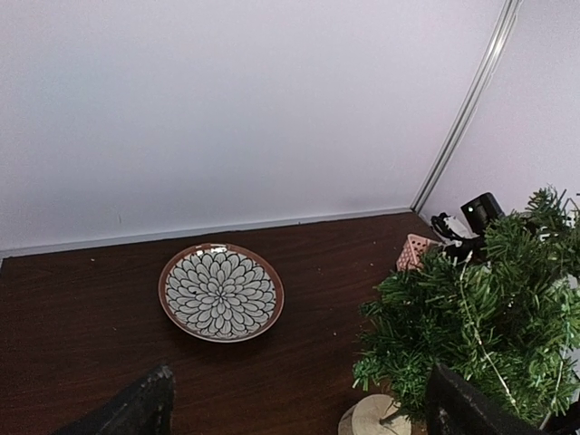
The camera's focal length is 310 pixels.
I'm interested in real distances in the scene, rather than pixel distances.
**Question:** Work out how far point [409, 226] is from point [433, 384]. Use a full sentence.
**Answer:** The vector from point [409, 226] to point [433, 384] has a length of 83.0 centimetres.

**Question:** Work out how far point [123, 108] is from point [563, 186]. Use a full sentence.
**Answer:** The vector from point [123, 108] to point [563, 186] has a length of 97.1 centimetres.

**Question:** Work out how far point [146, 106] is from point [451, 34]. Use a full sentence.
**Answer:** The vector from point [146, 106] to point [451, 34] has a length of 70.0 centimetres.

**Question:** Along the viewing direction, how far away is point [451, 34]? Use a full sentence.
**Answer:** Measured from the camera, point [451, 34] is 58.3 centimetres away.

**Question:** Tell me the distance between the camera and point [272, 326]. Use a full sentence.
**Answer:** The distance from the camera to point [272, 326] comes out to 48.9 centimetres.

